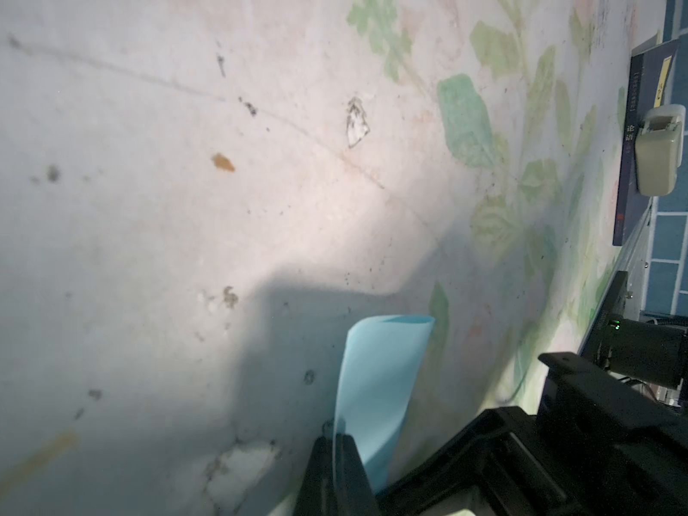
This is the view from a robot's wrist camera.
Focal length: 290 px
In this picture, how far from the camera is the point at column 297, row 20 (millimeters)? 74 mm
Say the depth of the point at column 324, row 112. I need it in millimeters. 82 mm
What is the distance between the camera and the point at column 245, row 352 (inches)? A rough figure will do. 3 in
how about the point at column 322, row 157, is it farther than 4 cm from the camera yes
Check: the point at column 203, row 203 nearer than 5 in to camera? yes
